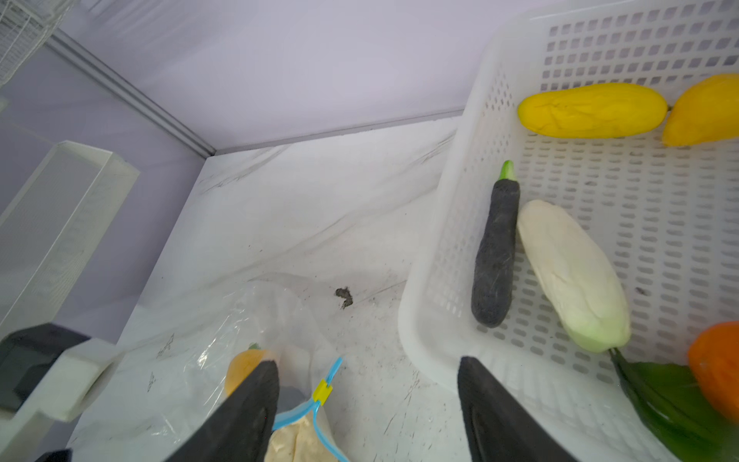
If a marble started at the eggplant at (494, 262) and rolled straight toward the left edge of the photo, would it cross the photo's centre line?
yes
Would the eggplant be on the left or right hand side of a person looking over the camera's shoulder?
right
